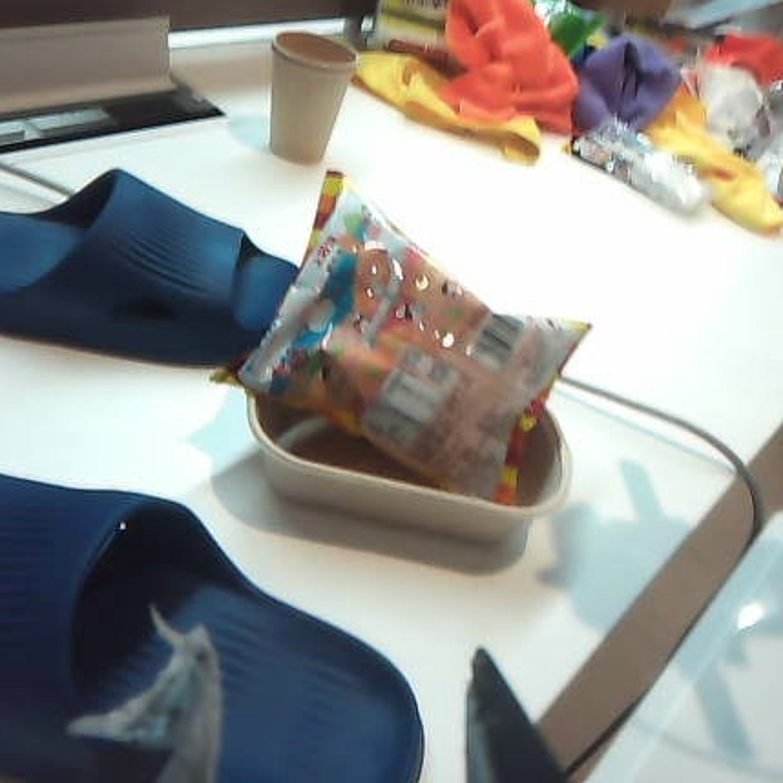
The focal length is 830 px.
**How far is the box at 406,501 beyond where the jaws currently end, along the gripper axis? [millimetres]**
roughly 283 millimetres

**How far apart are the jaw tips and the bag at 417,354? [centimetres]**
roughly 35.5 centimetres

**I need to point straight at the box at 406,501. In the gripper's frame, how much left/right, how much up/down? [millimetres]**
1 millimetre left, 207 millimetres down

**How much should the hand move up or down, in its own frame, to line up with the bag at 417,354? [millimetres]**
141 millimetres down

